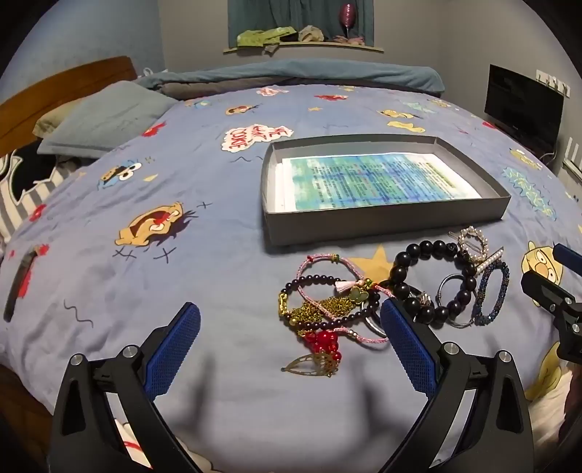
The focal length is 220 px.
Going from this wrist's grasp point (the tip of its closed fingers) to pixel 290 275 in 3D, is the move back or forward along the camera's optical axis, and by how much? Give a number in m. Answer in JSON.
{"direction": "forward", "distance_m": 0.051}

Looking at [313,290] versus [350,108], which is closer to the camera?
[313,290]

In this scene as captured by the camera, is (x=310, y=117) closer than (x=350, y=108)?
Yes

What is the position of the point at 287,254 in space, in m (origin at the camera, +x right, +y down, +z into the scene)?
(-0.003, 0.012, 0.196)

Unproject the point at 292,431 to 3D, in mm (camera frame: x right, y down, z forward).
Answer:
(1, 123, 105)

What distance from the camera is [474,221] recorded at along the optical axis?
191mm

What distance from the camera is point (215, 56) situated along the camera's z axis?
5.201ft

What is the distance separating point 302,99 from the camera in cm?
69.3

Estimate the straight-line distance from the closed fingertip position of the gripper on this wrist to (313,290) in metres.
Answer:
0.046

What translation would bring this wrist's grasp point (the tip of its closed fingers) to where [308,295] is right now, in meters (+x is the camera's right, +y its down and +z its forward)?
(0.014, 0.008, 0.040)

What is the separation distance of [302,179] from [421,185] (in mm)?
161

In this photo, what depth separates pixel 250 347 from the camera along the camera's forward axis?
144 mm

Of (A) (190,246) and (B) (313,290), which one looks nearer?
(B) (313,290)

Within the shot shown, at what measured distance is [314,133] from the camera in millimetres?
420

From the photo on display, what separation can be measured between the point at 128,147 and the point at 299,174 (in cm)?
52.7

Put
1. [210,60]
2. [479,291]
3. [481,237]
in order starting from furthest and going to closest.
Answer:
[210,60]
[481,237]
[479,291]

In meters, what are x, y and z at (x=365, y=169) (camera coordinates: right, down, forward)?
(0.105, -0.102, 0.296)

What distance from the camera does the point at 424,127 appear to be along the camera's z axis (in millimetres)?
454

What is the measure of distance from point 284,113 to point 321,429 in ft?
2.160

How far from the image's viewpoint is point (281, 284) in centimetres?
17.6

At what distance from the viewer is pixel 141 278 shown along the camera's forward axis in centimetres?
18.0

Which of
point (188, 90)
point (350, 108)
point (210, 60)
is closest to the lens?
point (350, 108)

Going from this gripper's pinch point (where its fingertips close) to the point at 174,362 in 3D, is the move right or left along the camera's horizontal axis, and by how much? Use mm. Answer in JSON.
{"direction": "left", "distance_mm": 48}

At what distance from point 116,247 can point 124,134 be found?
58.0 centimetres

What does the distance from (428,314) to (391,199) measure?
142 mm

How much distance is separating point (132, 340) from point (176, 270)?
0.254 ft

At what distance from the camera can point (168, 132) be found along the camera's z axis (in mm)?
521
